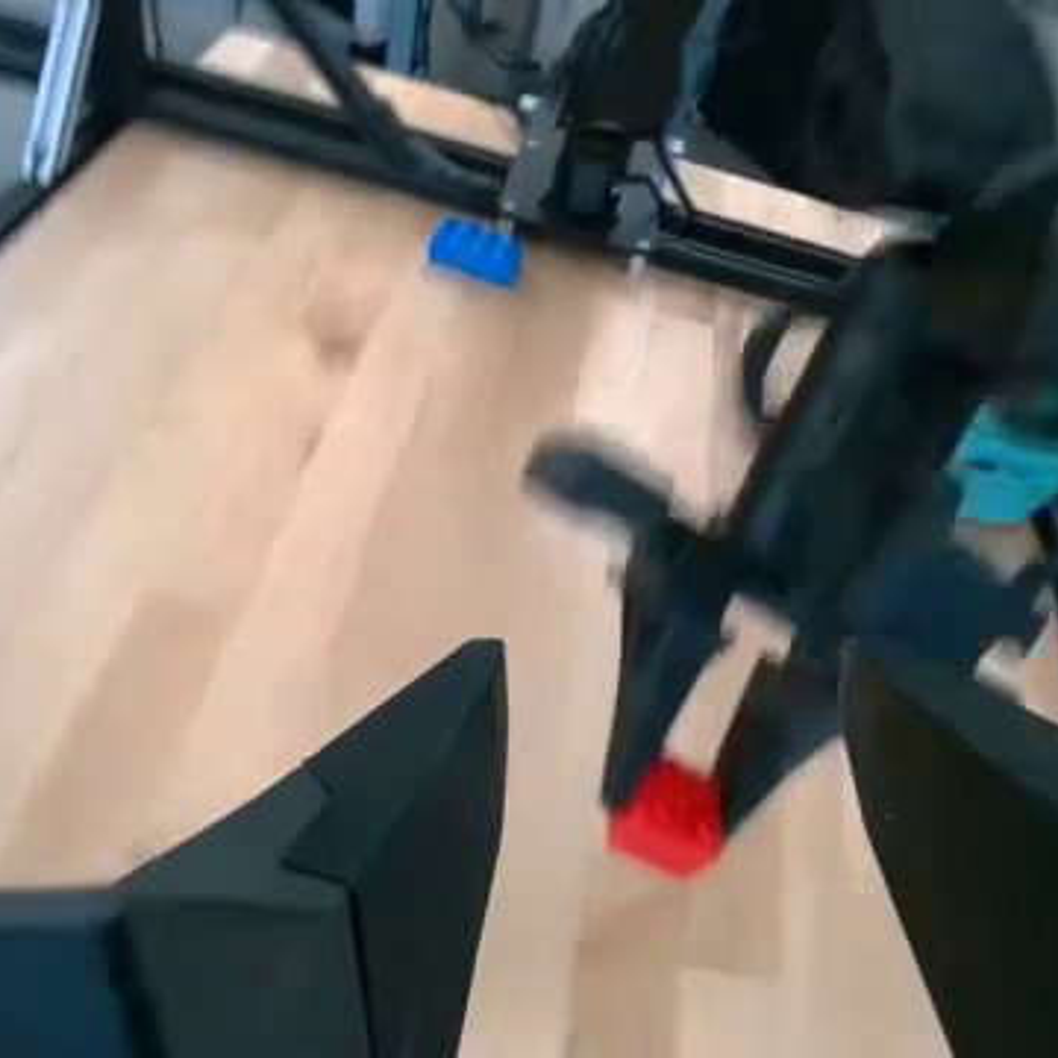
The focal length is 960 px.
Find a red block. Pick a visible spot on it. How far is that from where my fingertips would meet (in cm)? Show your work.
Where the fingertips would meet: at (692, 684), depth ≈ 10.9 cm
Red block: at (668, 818), depth ≈ 30.3 cm
Forward = object depth − fingertip depth = 30.3 − 10.9 = 19.4 cm
Right of the fingertips ≈ 1.1 cm
Down from the fingertips ≈ 7.6 cm
Distance = √(forward² + right² + down²) = √(19.4² + 1.1² + 7.6²) = 20.9 cm
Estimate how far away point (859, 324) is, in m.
0.30
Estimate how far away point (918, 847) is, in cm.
9.3
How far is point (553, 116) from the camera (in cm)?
75.9
